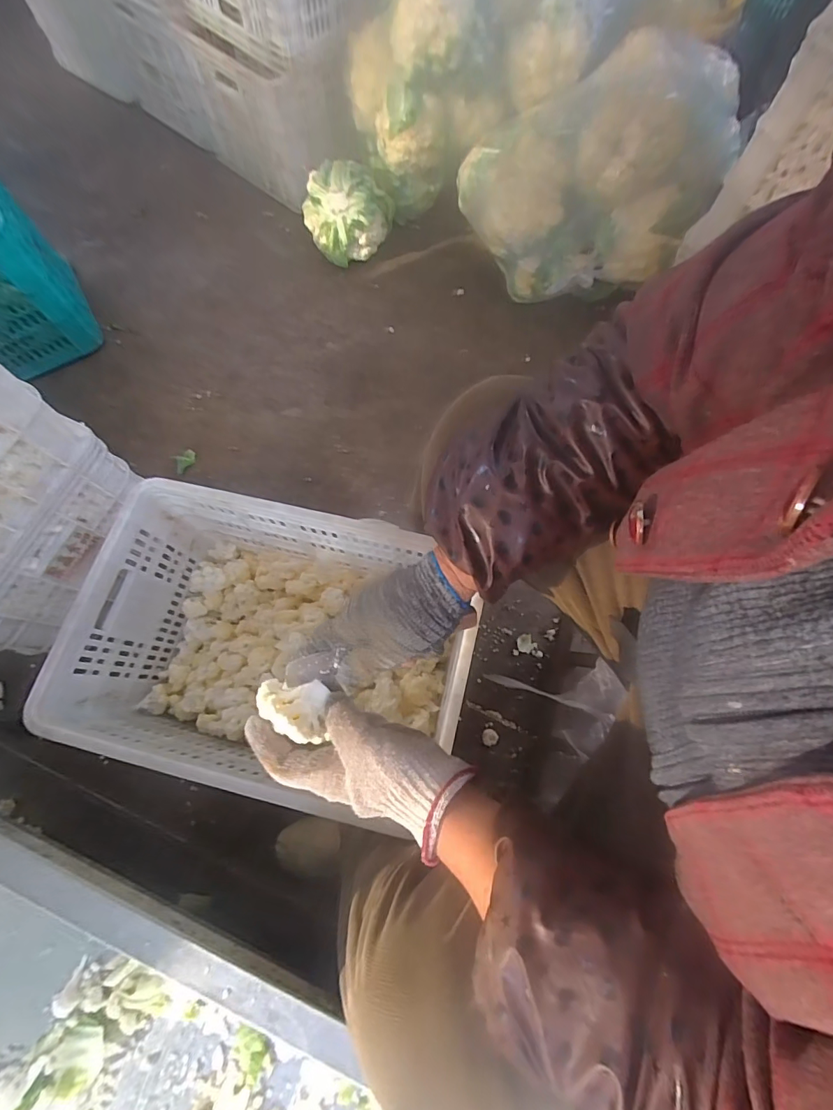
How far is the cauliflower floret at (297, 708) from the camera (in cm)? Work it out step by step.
Endpoints: (255, 696), (331, 695)
Physical span ≈ 6.1 cm
Span in the image = √((331 - 255)² + (696 - 695)²) = 76 px
Focal length ≈ 440 px
Distance = focal length × physical span / span in the image = 440 × 6.1 / 76 = 35.3 cm
